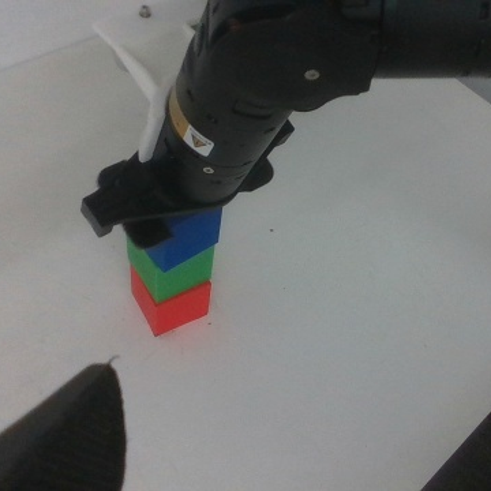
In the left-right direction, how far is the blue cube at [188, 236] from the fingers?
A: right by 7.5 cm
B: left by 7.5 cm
B

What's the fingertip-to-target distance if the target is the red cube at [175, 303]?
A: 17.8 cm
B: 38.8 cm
B

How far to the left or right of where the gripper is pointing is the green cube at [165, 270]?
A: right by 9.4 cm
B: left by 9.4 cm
B

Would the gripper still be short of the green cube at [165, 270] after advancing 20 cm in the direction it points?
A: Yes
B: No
A

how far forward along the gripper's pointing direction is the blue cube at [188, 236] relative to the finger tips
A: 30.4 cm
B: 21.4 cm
A

